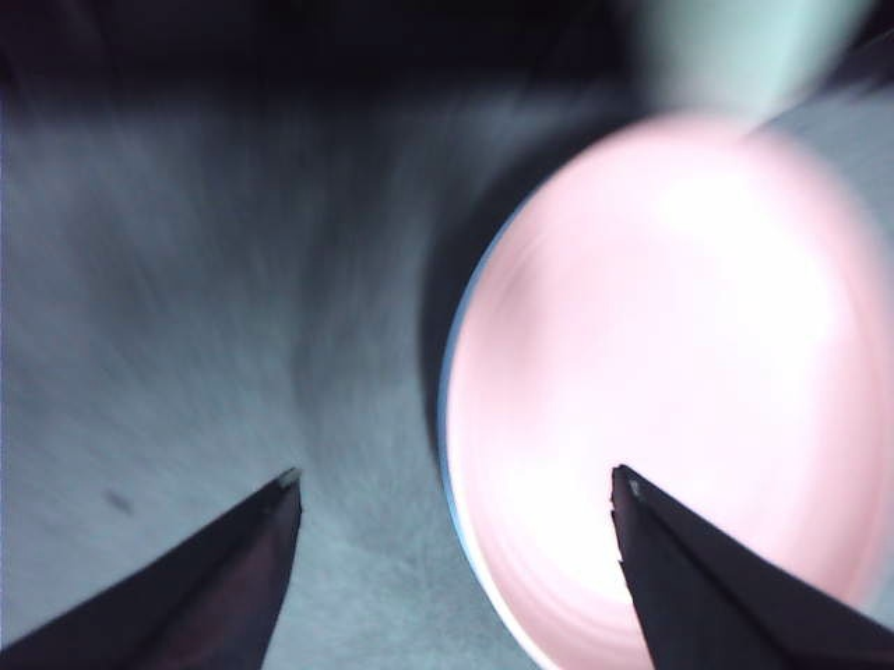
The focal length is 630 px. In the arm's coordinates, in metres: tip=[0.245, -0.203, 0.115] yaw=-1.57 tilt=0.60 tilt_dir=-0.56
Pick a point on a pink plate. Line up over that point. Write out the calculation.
Pink plate: pixel (675, 314)
Going straight down, the gripper lands at: (365, 461)
Error right in the picture ≈ 0.120 m
Error up in the picture ≈ 0.054 m
Picture right, in the arm's axes = (cos(yaw), sin(yaw)) = (cos(-1.57), sin(-1.57)) = (0.001, -1.000)
Picture up, in the arm's axes = (-sin(yaw), cos(yaw)) = (1.000, 0.001)
Move = error right × picture right + error up × picture up = 0.120 × (0.001, -1.000) + 0.054 × (1.000, 0.001) = (0.054, -0.120) m
Goal = tip + move = (0.245, -0.203) + (0.054, -0.120) = (0.299, -0.323) m
Length of the move = √(0.054² + (-0.120)²) = 0.132 m
Lined up already (within 0.02 m)? 0.132 ≥ 0.02, so no
